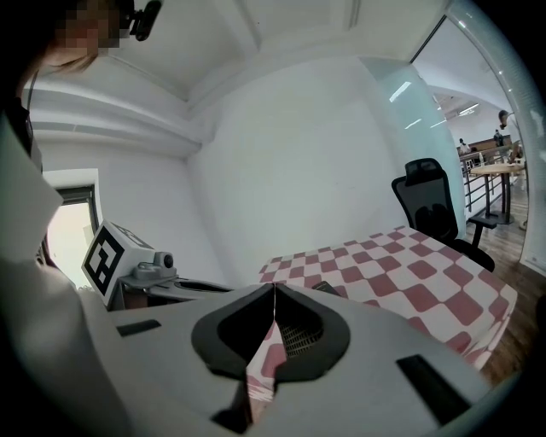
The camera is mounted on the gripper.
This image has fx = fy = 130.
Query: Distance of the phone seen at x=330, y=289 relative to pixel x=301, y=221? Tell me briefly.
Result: They're about 0.954m apart.
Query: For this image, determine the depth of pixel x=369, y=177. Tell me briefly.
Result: 1.018m or so.
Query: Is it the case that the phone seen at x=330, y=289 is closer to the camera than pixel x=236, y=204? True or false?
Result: True
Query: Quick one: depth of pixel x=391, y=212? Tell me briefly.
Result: Its depth is about 1.006m.
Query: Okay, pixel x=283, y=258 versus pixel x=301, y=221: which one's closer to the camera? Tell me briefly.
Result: It looks like pixel x=283, y=258 is nearer.
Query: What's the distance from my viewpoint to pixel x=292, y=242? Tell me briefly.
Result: Somewhere near 1.275m.
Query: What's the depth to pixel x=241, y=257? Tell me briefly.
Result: The camera is 1.434m from pixel x=241, y=257.
